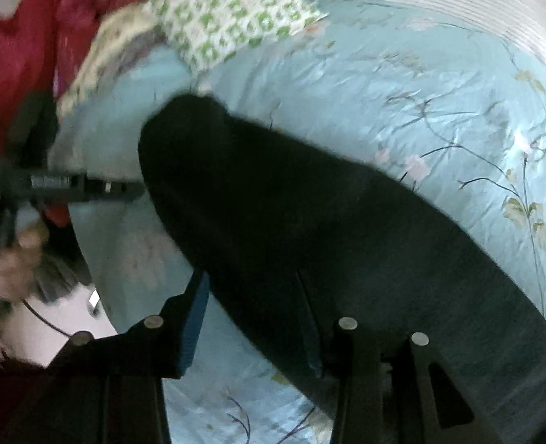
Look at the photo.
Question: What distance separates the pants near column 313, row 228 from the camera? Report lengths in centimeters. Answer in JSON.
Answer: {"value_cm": 17}

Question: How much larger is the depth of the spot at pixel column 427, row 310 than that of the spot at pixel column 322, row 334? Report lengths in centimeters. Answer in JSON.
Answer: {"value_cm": 5}

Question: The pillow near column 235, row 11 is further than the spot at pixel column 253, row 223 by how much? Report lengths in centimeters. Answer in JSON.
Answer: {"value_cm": 20}

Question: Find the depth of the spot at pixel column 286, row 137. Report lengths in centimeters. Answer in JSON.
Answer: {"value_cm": 23}

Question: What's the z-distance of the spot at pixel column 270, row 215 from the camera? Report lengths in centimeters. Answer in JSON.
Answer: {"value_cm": 18}

